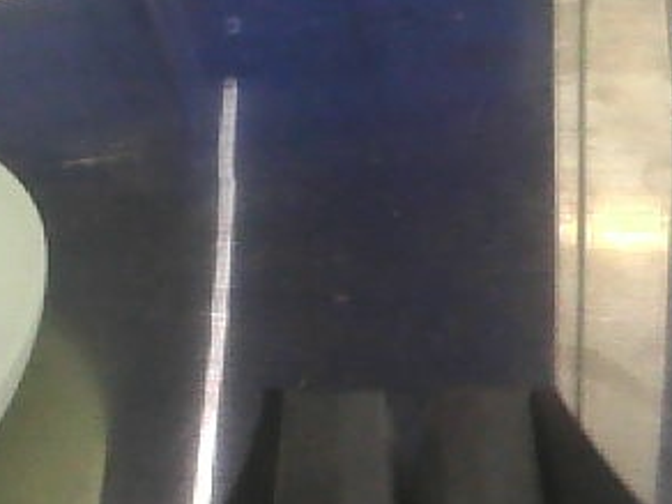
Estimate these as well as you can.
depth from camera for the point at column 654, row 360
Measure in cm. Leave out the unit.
28.0
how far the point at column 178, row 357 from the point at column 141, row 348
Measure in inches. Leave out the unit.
0.4
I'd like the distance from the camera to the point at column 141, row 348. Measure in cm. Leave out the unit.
30.7
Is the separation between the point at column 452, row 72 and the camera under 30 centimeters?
No.
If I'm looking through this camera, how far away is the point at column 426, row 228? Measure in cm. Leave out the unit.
33.5
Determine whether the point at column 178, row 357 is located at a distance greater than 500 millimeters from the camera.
No.
